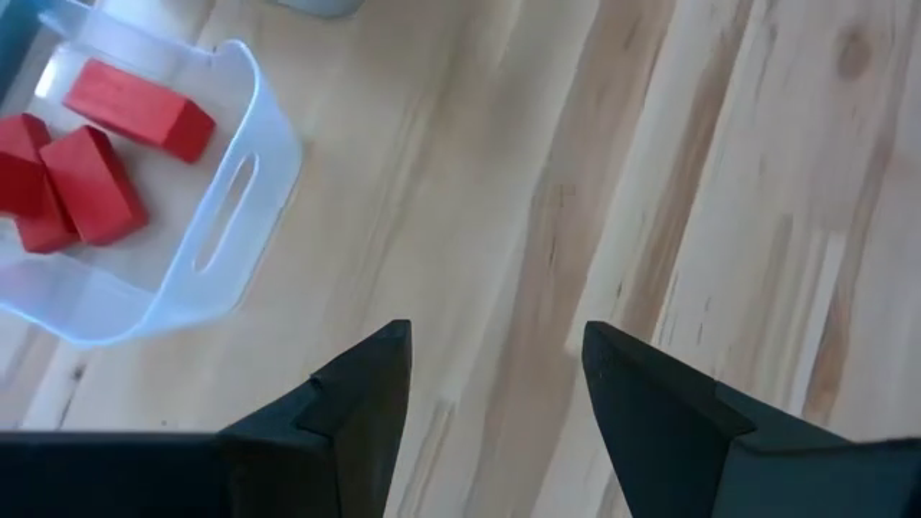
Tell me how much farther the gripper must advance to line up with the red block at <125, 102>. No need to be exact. 16 centimeters
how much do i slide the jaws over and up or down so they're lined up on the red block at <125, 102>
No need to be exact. 19 centimeters left; 5 centimeters up
